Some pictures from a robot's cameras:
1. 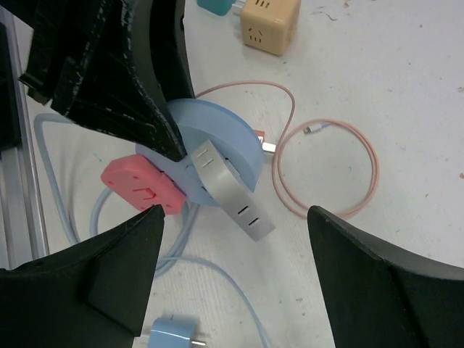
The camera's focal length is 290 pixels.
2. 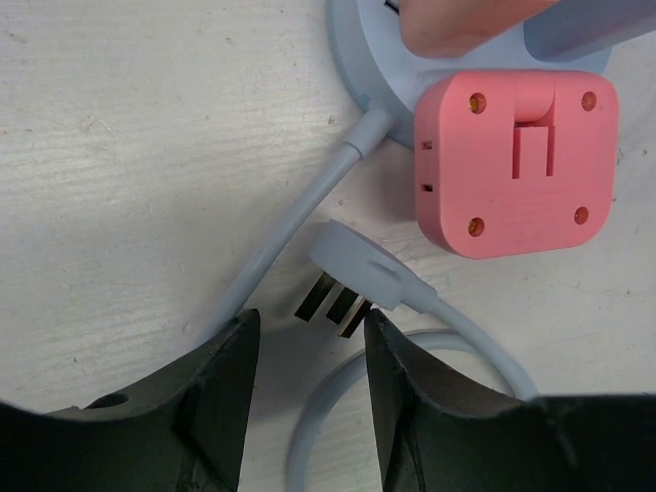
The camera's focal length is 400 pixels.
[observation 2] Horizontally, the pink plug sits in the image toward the right.
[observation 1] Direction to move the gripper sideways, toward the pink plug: left.
